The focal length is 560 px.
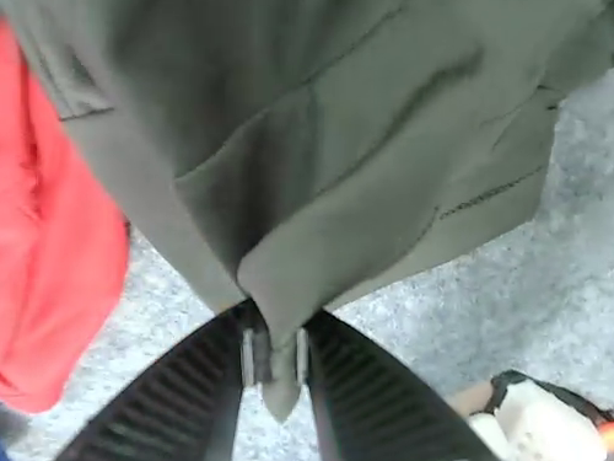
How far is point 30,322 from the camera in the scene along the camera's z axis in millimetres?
161

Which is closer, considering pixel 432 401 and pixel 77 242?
pixel 432 401

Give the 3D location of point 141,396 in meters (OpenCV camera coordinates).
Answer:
(-0.028, 0.028, 0.096)

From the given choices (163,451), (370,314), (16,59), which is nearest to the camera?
(163,451)

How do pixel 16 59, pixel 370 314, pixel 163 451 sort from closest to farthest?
pixel 163 451
pixel 16 59
pixel 370 314

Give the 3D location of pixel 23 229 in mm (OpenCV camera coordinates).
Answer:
(-73, 0, 143)

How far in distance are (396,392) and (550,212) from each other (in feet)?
0.398

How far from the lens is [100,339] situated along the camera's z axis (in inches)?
7.31

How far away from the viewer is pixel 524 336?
0.780ft

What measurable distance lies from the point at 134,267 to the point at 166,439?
94mm

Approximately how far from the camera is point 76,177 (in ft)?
0.487

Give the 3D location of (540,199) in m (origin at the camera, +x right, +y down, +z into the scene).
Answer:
(0.078, -0.010, 0.188)

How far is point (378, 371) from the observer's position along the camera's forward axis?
10.5cm

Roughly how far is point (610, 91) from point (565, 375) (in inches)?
5.74

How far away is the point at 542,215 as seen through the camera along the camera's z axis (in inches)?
7.62

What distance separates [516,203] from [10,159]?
150mm

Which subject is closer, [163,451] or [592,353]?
[163,451]

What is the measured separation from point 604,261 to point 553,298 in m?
0.024

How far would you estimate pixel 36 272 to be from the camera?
155 mm

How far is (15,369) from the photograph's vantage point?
0.168 metres

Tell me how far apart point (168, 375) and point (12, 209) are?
0.070m

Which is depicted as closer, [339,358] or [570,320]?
[339,358]

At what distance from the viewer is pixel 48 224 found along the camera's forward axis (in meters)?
0.149
